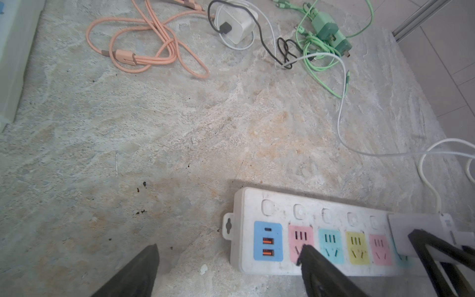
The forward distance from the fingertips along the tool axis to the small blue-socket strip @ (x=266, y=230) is 2.5in.
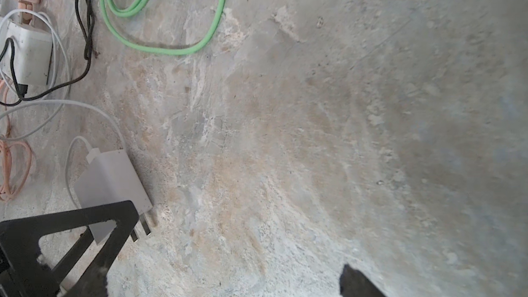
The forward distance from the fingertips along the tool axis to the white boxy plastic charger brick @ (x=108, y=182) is 4.4in.
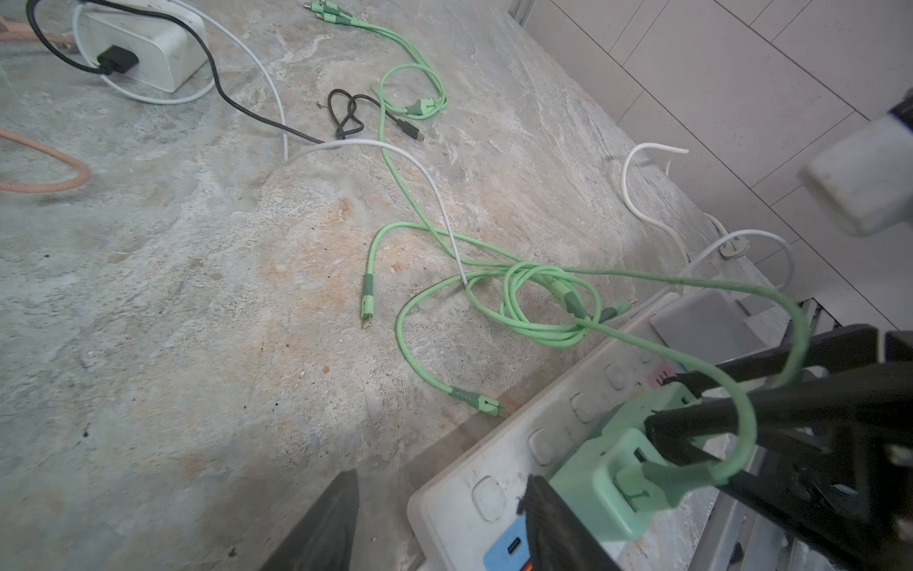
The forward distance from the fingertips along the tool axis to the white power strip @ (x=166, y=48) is 8.3in.
